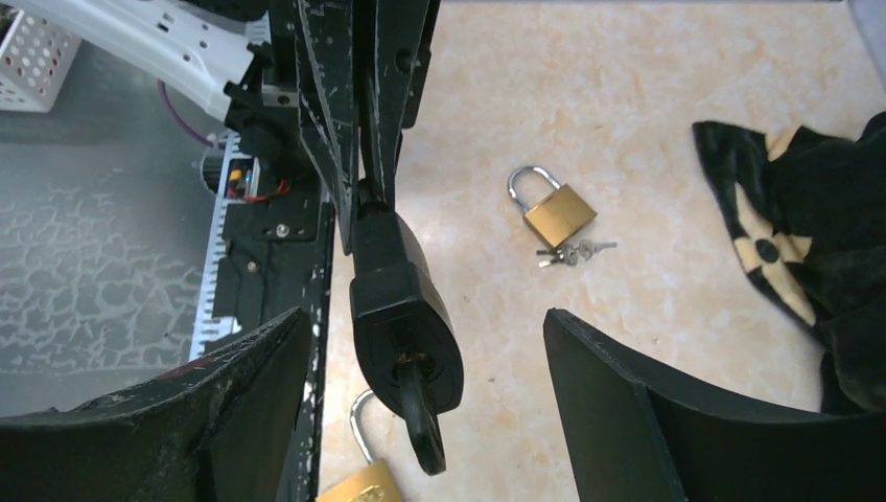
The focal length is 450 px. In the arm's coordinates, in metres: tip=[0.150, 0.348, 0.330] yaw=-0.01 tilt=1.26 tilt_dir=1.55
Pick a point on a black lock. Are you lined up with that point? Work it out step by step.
Black lock: at (404, 340)
Where the gripper would land if lowered vertically: (431, 316)
Offset right in the image ≈ -0.008 m
Offset up in the image ≈ -0.012 m
Image right, in the arm's axes = (cos(yaw), sin(yaw)) = (cos(-0.01), sin(-0.01)) = (1.000, -0.010)
Image up, in the arm's axes = (-sin(yaw), cos(yaw)) = (0.010, 1.000)
Move = offset right × image right + offset up × image up = -0.008 × (1.000, -0.010) + (-0.012) × (0.010, 1.000) = (-0.008, -0.012) m
New position = tip + move = (0.150, 0.348) + (-0.008, -0.012) = (0.142, 0.336) m
Length of the move = √((-0.008)² + (-0.012)²) = 0.014 m
Lined up (within 0.02 m)? 0.014 < 0.02, so yes
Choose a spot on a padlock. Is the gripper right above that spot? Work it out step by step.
Padlock: at (561, 214)
Where the gripper would land if lowered vertically: (431, 316)
Offset right in the image ≈ 0.148 m
Offset up in the image ≈ 0.189 m
Image right, in the arm's axes = (cos(yaw), sin(yaw)) = (cos(-0.01), sin(-0.01)) = (1.000, -0.010)
Image up, in the arm's axes = (-sin(yaw), cos(yaw)) = (0.010, 1.000)
Move = offset right × image right + offset up × image up = 0.148 × (1.000, -0.010) + 0.189 × (0.010, 1.000) = (0.150, 0.188) m
New position = tip + move = (0.150, 0.348) + (0.150, 0.188) = (0.300, 0.536) m
Length of the move = √(0.150² + 0.188²) = 0.241 m
Lined up (within 0.02 m)? 0.241 ≥ 0.02, so no
